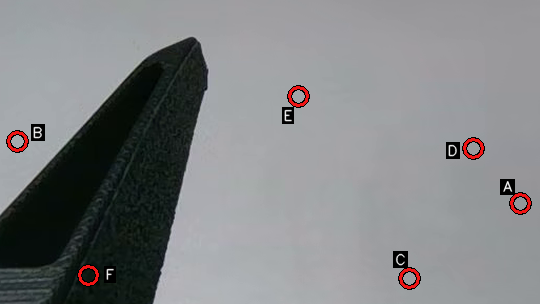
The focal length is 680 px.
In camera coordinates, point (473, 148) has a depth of 33.9 cm.
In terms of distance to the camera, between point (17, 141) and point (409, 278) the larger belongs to point (17, 141).
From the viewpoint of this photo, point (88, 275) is 8.6 cm away.
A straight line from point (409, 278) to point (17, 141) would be 23.1 cm long.
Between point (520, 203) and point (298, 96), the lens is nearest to point (520, 203).
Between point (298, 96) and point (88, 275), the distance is 30.4 cm.
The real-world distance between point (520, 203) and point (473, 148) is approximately 4.0 cm.
